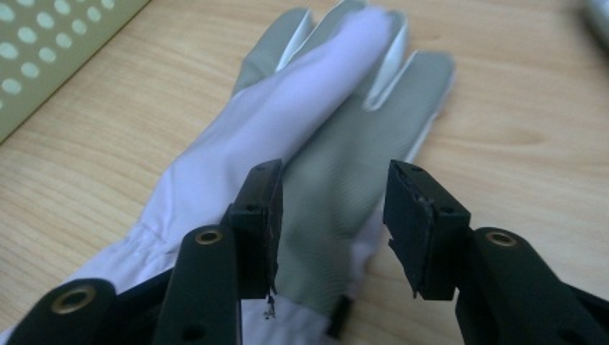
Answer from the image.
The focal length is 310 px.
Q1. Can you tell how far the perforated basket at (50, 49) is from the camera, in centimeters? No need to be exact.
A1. I'd say 21 centimeters.

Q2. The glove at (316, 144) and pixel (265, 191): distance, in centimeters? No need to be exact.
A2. Approximately 5 centimeters.

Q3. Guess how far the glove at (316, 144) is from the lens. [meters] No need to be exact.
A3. Around 0.12 meters.

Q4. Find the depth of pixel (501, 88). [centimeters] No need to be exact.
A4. I'd estimate 18 centimeters.

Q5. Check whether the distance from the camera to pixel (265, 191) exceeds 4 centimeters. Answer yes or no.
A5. yes

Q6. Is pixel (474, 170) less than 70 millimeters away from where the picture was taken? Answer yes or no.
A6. no

